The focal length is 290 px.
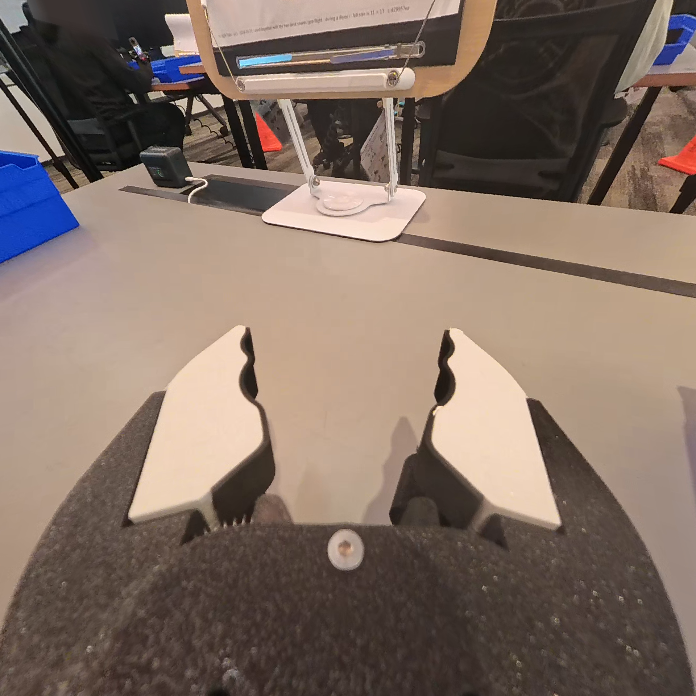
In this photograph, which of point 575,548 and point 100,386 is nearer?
point 575,548

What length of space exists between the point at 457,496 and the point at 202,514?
5.5 cm

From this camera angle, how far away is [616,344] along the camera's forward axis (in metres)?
0.244

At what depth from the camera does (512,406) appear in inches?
3.30

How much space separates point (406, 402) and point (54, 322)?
1.304ft

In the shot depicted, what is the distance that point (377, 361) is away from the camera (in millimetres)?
254

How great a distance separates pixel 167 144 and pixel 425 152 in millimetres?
2143

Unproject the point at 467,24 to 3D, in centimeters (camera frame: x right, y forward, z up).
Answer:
(10.3, 25.2, 27.9)

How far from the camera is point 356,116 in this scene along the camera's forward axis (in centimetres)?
195.7

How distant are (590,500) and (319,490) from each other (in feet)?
0.516

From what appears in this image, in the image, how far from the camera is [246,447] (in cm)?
7.0

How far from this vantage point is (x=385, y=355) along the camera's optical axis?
25.8 cm

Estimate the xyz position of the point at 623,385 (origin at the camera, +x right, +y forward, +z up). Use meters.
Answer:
(0.206, 0.219, -0.028)

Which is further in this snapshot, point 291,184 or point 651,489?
point 291,184

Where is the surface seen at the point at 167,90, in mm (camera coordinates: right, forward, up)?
(-1204, 1945, 1713)

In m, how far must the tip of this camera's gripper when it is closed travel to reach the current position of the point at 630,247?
0.381

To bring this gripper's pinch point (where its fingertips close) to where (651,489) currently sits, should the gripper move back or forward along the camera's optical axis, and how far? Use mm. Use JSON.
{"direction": "forward", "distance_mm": 29}

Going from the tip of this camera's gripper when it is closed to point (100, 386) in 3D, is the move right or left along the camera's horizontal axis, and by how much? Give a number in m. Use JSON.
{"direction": "left", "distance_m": 0.222}

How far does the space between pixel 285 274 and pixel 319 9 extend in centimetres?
25.4

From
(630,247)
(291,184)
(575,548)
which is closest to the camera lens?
(575,548)

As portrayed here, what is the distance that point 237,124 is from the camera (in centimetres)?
226.4

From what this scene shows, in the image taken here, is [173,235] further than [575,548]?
Yes

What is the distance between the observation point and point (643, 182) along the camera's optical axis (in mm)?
2013

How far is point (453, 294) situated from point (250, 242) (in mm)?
288

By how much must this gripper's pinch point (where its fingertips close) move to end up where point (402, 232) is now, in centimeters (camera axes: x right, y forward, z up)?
(7.3, 25.1, 14.7)

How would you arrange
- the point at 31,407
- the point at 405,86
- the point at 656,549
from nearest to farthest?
the point at 656,549, the point at 31,407, the point at 405,86

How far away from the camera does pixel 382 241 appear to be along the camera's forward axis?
0.384 metres
